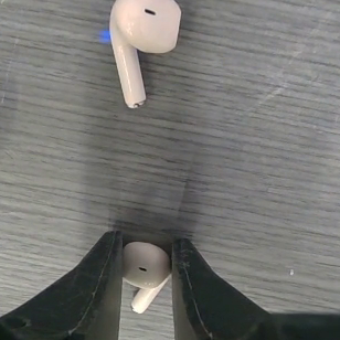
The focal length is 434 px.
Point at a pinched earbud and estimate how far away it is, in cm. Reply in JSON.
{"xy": [143, 263], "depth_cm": 14.7}
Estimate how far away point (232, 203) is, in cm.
14.1
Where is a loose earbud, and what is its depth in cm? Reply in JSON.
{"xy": [143, 28], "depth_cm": 10.5}
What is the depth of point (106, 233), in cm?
14.6
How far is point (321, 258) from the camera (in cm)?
14.8
